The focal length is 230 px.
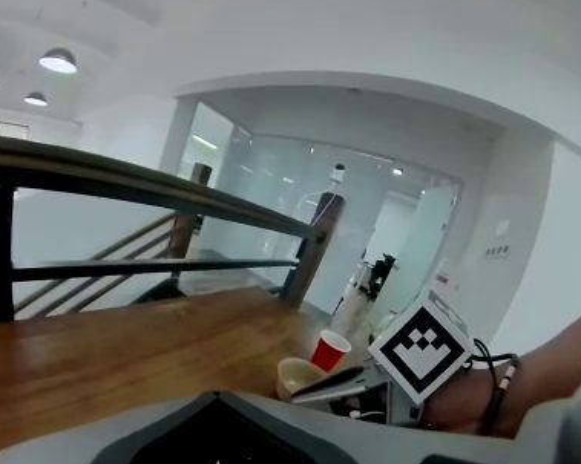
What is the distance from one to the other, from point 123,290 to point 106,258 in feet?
1.33

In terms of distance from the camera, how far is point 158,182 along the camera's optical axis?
1.490ft

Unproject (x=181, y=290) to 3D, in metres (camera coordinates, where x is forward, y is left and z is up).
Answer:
(2.172, 1.116, -0.595)

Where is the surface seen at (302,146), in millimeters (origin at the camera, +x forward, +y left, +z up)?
(3935, -238, 1411)

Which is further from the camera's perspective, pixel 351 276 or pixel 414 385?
pixel 351 276

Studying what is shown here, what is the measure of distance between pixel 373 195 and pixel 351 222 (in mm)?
492

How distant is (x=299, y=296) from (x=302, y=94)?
2.96 m

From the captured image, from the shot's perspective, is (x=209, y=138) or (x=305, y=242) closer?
(x=305, y=242)

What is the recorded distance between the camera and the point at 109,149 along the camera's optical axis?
338.1cm

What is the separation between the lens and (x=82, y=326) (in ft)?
0.84

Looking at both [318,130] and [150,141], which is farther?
[318,130]

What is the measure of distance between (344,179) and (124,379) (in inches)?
145.55

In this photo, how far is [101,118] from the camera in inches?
139.77

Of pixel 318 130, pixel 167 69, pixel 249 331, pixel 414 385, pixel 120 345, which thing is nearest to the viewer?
pixel 414 385

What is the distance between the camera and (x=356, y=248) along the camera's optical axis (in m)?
3.47

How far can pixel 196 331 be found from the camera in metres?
0.41

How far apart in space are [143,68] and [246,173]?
8.130 ft

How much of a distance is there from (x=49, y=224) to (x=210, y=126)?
3197 mm

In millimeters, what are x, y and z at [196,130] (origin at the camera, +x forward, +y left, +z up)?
(3622, 1453, 1761)

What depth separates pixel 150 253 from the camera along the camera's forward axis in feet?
6.69

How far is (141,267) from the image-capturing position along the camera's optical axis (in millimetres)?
490

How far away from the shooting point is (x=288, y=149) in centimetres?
402.1

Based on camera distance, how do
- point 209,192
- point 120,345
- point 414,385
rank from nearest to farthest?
point 414,385, point 120,345, point 209,192
